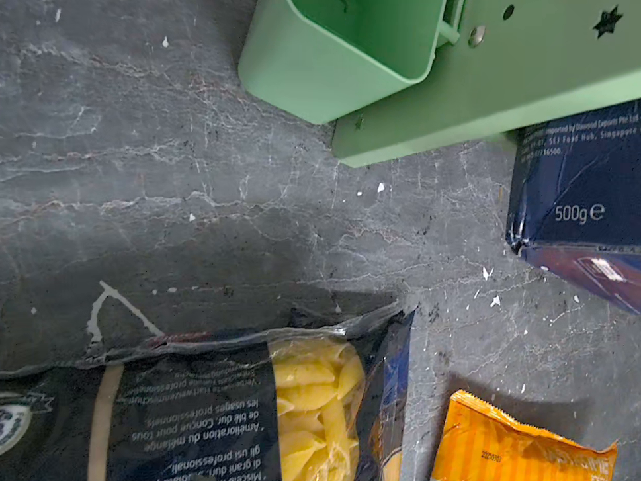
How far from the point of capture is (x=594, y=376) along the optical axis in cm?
39.0

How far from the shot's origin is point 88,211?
23.2cm

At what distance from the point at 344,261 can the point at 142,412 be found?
0.139 m

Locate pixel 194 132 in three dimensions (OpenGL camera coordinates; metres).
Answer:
(-0.058, 0.050, -0.249)

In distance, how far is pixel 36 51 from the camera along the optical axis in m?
0.226

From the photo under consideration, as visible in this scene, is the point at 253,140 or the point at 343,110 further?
the point at 253,140

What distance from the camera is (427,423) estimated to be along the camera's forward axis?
305 mm

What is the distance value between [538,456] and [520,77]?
0.277 metres

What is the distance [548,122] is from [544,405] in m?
0.301

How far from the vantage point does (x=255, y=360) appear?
0.193 metres

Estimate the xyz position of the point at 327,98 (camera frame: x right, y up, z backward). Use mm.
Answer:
(6, 62, -218)

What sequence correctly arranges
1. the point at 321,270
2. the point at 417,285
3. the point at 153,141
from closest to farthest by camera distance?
the point at 153,141 → the point at 321,270 → the point at 417,285

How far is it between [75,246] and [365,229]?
0.145 meters

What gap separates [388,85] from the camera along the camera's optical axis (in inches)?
7.18

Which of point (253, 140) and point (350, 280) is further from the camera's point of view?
point (350, 280)

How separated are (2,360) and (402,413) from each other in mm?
192

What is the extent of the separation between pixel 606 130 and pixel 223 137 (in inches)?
7.42

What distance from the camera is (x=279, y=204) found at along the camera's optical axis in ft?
0.871

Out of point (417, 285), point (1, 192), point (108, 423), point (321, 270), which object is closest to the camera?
point (108, 423)

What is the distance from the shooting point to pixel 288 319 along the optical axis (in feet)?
0.876

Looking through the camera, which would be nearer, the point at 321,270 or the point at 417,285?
the point at 321,270

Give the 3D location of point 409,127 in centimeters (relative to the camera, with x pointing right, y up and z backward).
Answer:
(4.2, 4.9, -20.2)

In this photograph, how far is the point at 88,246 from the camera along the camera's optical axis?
0.232 meters
